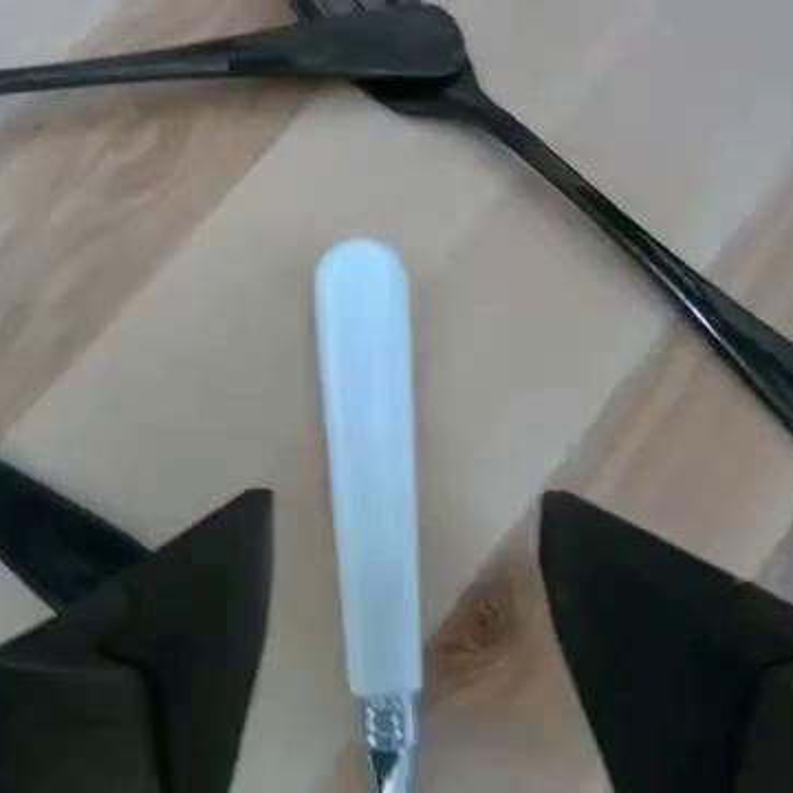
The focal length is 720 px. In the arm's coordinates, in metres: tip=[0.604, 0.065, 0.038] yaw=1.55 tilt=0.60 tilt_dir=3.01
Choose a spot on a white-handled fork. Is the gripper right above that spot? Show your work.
White-handled fork: pixel (366, 441)
Going straight down, the gripper lands at: (386, 530)
Gap right in the picture ≈ -0.004 m
Gap up in the picture ≈ 0.016 m
Picture right, in the arm's axes = (cos(yaw), sin(yaw)) = (cos(1.55), sin(1.55)) = (0.021, 1.000)
Picture up, in the arm's axes = (-sin(yaw), cos(yaw)) = (-1.000, 0.021)
Move = gap right × picture right + gap up × picture up = -0.004 × (0.021, 1.000) + 0.016 × (-1.000, 0.021) = (-0.016, -0.004) m
New position = tip + move = (0.604, 0.065) + (-0.016, -0.004) = (0.588, 0.061) m
Length of the move = √((-0.016)² + (-0.004)²) = 0.016 m
Lined up (within 0.02 m)? 0.016 < 0.02, so yes
